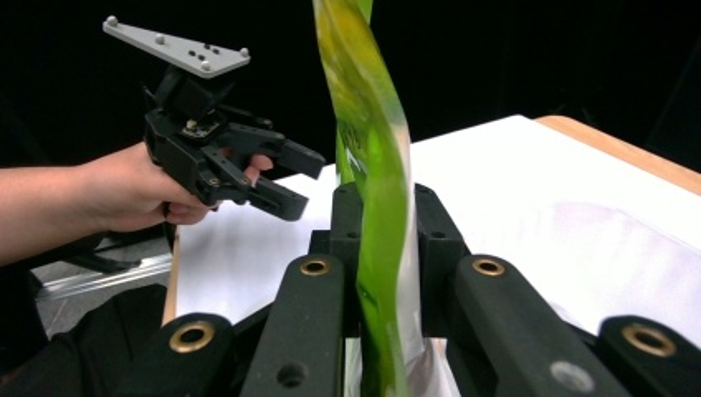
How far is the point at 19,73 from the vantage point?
854 millimetres

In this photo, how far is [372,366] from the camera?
0.080 metres

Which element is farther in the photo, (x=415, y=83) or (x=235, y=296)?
(x=415, y=83)

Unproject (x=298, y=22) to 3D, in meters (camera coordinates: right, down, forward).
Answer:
(-0.133, -0.464, 0.937)

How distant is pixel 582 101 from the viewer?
50.40 inches

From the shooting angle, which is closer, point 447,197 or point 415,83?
point 447,197

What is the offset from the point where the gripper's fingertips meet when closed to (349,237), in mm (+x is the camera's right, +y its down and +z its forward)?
(-9, 1, -28)

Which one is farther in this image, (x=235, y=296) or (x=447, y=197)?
(x=447, y=197)

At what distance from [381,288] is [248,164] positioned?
265mm

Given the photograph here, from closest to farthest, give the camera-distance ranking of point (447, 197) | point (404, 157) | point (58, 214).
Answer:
1. point (404, 157)
2. point (58, 214)
3. point (447, 197)

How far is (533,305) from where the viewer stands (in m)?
0.062

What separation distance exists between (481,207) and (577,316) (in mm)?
139

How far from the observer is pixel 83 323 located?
14.19 inches

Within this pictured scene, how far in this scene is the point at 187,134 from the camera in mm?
262

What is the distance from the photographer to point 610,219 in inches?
8.52

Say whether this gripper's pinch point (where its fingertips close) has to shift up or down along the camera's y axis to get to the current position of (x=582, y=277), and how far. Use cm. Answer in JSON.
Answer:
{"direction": "down", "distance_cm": 4.4}

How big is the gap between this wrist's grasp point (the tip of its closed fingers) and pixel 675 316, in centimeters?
19.5

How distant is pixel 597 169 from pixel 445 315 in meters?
0.409

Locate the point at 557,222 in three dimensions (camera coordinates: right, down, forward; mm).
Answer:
(136, 15, 233)

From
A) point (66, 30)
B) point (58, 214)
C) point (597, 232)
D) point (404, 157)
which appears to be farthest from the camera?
point (66, 30)

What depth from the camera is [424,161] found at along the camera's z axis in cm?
45.5

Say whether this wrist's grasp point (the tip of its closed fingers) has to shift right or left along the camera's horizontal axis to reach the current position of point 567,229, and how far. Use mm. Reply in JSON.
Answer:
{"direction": "right", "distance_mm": 134}

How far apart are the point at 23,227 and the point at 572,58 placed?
4.991ft

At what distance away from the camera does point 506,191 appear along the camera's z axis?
15.17 inches

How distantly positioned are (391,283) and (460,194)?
0.338 meters

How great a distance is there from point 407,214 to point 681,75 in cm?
142.4

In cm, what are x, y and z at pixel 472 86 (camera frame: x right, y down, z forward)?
(42.9, -39.3, 124.7)
